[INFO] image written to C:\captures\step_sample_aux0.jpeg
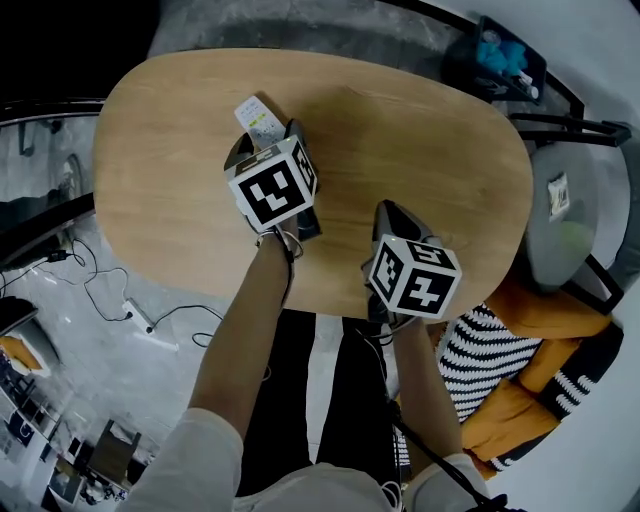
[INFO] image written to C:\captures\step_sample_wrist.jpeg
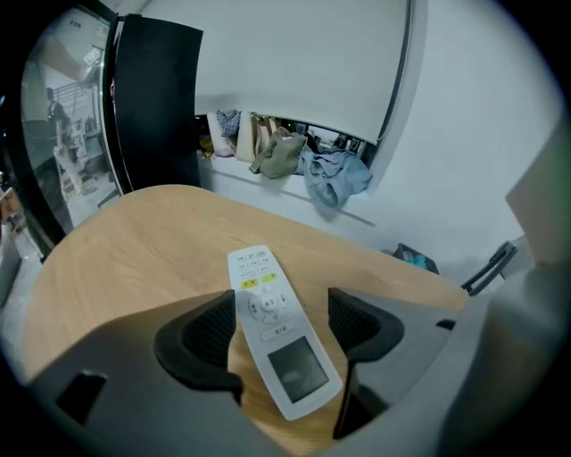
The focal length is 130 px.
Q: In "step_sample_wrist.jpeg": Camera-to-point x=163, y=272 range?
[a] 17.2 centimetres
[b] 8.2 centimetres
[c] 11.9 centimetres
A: [c]
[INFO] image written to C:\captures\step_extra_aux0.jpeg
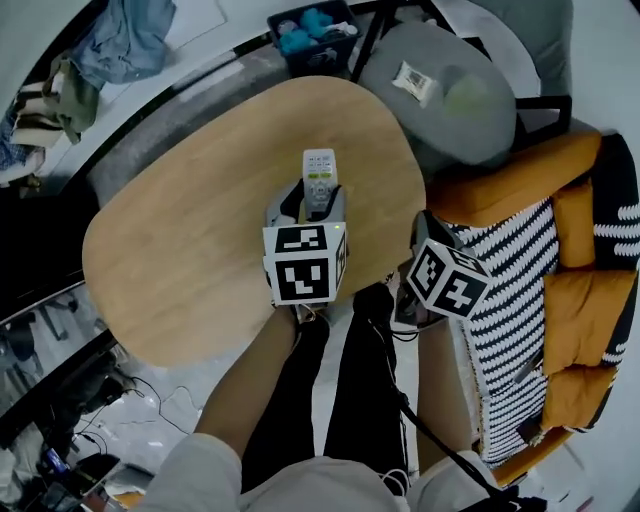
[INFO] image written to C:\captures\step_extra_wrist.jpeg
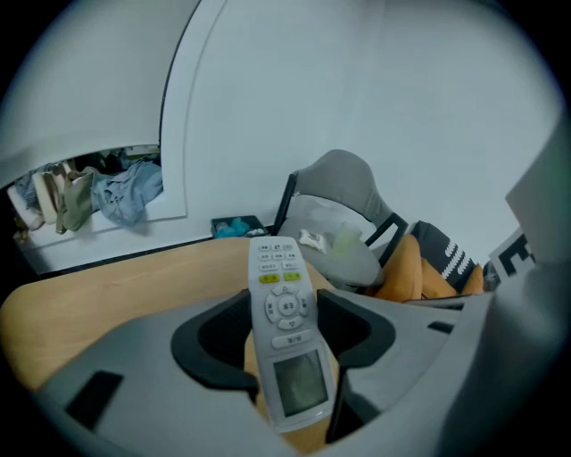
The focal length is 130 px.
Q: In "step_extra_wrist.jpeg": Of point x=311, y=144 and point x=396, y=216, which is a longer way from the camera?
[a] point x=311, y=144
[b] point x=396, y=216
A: [a]
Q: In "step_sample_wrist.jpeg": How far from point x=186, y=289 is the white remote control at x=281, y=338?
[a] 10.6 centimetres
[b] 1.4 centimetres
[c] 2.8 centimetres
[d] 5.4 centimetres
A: [a]
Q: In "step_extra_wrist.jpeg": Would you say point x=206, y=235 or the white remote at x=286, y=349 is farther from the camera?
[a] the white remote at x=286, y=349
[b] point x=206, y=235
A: [b]
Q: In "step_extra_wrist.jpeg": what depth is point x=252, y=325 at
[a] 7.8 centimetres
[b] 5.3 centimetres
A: [a]
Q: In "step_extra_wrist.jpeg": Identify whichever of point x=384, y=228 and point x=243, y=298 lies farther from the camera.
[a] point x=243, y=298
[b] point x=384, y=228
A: [b]
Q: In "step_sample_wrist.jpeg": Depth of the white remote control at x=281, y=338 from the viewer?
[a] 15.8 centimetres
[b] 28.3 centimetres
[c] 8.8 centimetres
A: [c]
